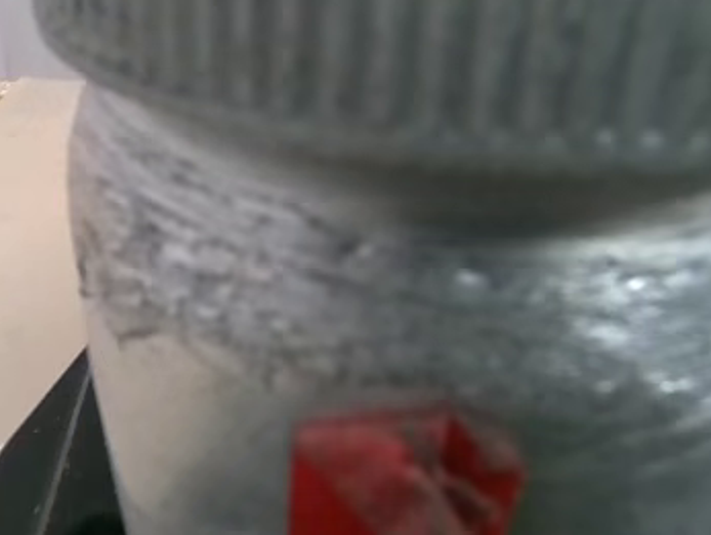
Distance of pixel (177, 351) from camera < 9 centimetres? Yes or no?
Yes.
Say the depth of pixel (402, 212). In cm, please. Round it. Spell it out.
Five centimetres.
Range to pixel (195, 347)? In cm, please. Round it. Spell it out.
Six centimetres.
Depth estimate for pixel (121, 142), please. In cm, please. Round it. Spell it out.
Six centimetres.
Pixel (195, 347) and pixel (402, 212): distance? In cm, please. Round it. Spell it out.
Two centimetres.
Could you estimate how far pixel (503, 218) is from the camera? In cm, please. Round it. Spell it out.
Five centimetres.
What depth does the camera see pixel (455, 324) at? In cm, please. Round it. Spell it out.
Six centimetres.
